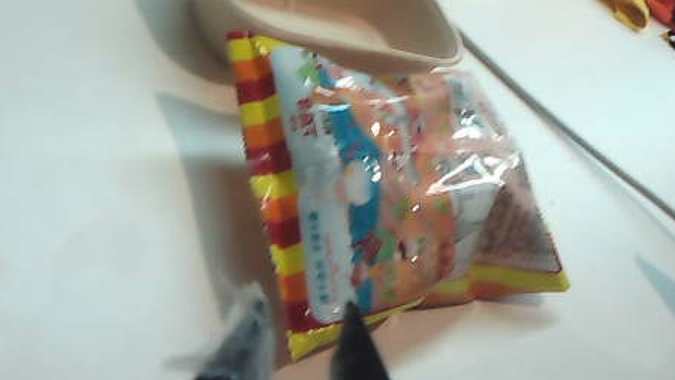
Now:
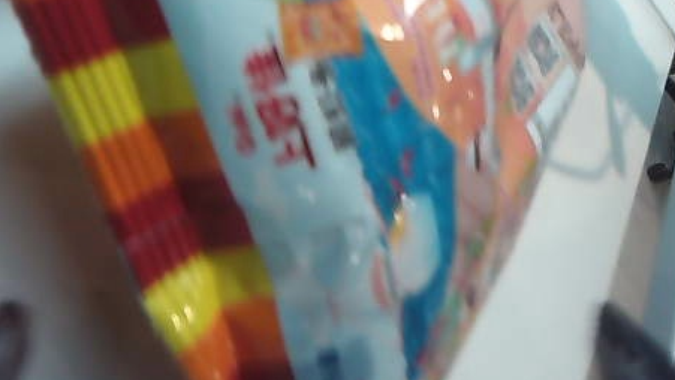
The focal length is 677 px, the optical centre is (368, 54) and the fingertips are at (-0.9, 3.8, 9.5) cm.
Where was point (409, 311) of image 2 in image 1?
[353, 212]
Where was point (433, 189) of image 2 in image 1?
[368, 163]
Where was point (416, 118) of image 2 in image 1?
[362, 134]
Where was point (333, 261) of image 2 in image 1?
[319, 174]
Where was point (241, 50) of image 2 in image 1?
[297, 98]
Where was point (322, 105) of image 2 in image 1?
[322, 118]
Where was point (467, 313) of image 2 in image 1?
[400, 257]
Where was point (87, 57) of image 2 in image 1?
[252, 100]
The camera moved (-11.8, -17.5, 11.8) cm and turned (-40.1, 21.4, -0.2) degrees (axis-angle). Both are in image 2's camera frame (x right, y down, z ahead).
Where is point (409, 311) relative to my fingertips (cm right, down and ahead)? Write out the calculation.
Same point in image 1: (353, 212)
Lens distortion: small
Corrected for the turn = (353, 212) rotated by (40.1, -21.4, 0.2) degrees = (58, -306)
Shift in y = -306 − 311 = -617 px
Pixels from centre = -306 − 54 = -360 px
Depth = (focal length × move down − pixels from centre × move ahead) ÷ shift = (677 × (-17.5) − (-360) × 11.8) ÷ (-617) = (-11847.5 − (-4248)) ÷ (-617) = -7599.5 ÷ (-617) = 12.3 cm
Right of the camera = (x − centre x) × depth ÷ focal length = (409 − 368) × 12.3 ÷ 677 = 0.7 cm
Down from the camera = (y − centre y) × depth ÷ focal length = (311 − 54) × 12.3 ÷ 677 = 4.7 cm
Offset = (right, down, depth) − fingertips = (0.7, 4.7, 12.3) − (-0.9, 3.8, 9.5) = (1.6, 0.9, 2.8) cm
If I closed now, would that point be between the fingertips? no
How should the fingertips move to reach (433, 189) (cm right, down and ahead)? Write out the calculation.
Same point in image 1: (368, 163)
Lens distortion: small
Corrected for the turn = (368, 163) rotated by (40.1, -21.4, 0.2) degrees = (69, -373)
Shift in y = -373 − 189 = -562 px
Pixels from centre = -373 − 54 = -427 px
Depth = (focal length × move down − pixels from centre × move ahead) ÷ shift = (677 × (-17.5) − (-427) × 11.8) ÷ (-562) = (-11847.5 − (-5038.6)) ÷ (-562) = -6808.9 ÷ (-562) = 12.1 cm
Right of the camera = (x − centre x) × depth ÷ focal length = (433 − 368) × 12.1 ÷ 677 = 1.2 cm
Down from the camera = (y − centre y) × depth ÷ focal length = (189 − 54) × 12.1 ÷ 677 = 2.4 cm
Offset = (right, down, depth) − fingertips = (1.2, 2.4, 12.1) − (-0.9, 3.8, 9.5) = (2.1, -1.4, 2.6) cm
If I closed now, would that point be between the fingertips? no
